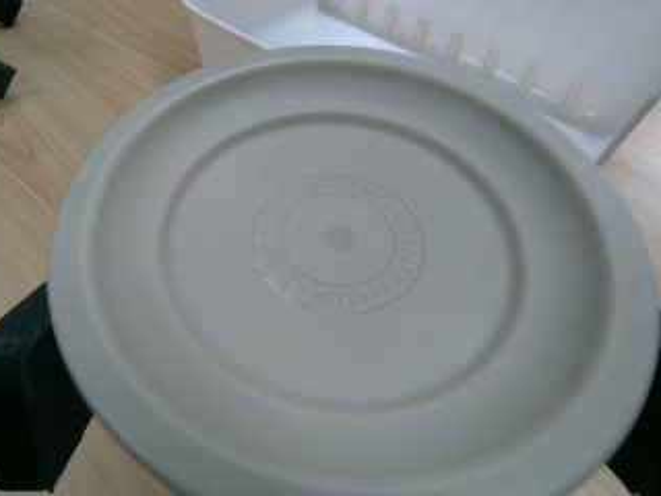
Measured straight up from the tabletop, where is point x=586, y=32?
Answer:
44 mm
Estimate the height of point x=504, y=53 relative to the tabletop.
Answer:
21 mm
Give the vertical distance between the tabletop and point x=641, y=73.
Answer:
36 mm
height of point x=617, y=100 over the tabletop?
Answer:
20 mm
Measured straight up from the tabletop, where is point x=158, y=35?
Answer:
0 mm
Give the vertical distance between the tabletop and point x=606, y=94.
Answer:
21 mm
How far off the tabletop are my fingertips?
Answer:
71 mm
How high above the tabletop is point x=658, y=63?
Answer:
42 mm
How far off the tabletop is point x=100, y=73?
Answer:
0 mm
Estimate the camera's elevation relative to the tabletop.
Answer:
165 mm
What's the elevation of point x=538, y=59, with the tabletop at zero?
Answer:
24 mm
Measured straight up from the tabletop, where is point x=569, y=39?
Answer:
39 mm
